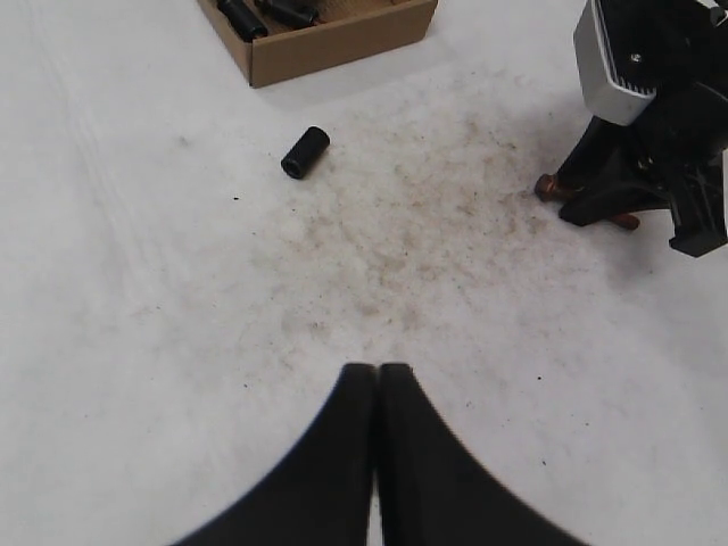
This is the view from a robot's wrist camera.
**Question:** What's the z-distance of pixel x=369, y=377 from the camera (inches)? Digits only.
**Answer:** 4.3

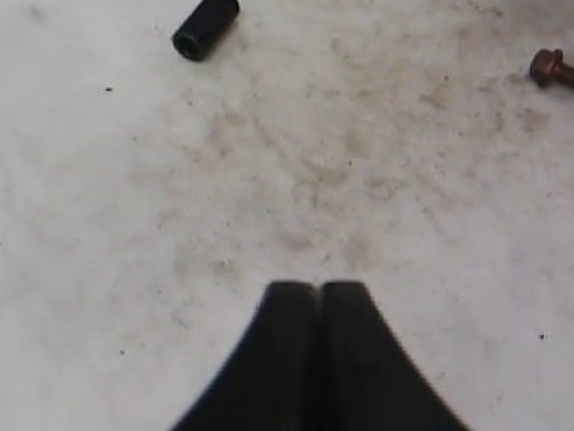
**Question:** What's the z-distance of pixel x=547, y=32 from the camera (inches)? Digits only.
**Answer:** 16.7

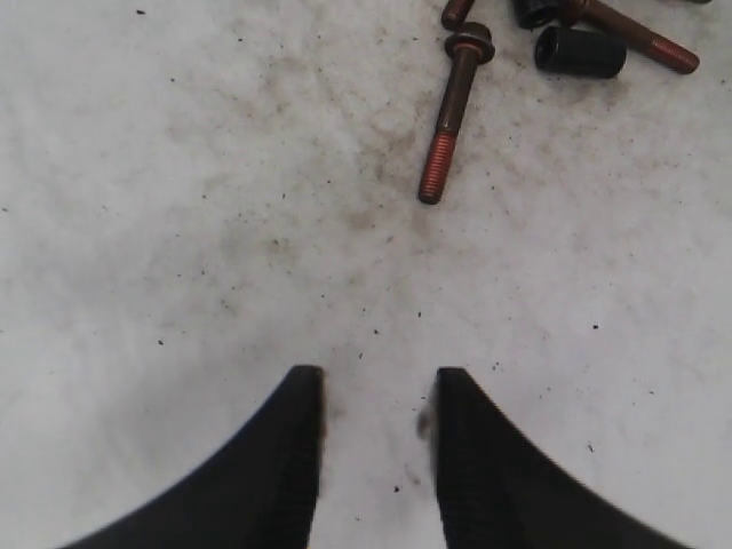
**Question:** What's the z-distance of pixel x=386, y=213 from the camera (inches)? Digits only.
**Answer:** 8.6

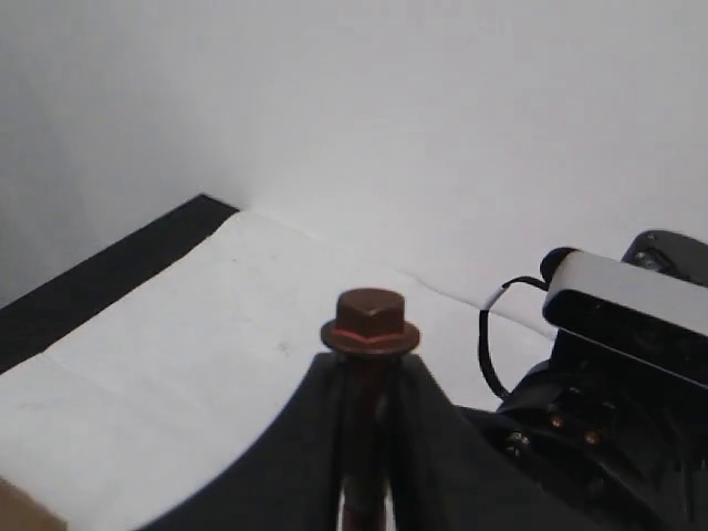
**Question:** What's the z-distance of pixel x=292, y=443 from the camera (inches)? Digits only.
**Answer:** 3.2

